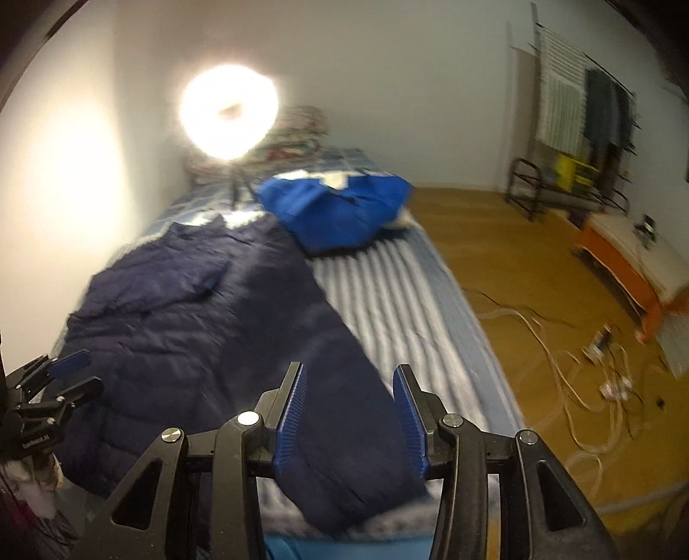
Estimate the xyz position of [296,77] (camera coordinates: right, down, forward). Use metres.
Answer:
(-0.282, -1.359, 1.175)

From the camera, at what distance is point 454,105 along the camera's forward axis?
4.339ft

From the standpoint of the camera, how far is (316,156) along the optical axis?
3.972 feet

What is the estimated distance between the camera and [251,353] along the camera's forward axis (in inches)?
12.46

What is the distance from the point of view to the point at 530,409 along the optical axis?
51.1cm

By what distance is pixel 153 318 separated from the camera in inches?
15.45

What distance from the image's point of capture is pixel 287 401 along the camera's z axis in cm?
8.8

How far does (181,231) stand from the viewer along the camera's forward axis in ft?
2.123

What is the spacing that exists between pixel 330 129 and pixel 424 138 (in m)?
0.636

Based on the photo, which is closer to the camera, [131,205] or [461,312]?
[461,312]

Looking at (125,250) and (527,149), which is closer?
(125,250)

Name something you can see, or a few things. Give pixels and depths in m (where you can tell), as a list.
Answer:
- glaring ring light (228, 112)
- orange bench (625, 267)
- bright blue garment (336, 211): 0.492 m
- drying rack (527, 162): 1.221 m
- navy jacket (194, 328): 0.373 m
- striped bed (409, 302): 0.409 m

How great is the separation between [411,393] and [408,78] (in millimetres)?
1879

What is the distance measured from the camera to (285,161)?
1.196 m

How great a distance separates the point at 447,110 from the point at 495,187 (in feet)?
2.426

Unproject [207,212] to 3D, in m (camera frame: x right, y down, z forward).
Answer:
(-0.474, -0.310, 0.812)

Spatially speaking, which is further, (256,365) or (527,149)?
(527,149)

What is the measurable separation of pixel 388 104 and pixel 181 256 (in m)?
1.553
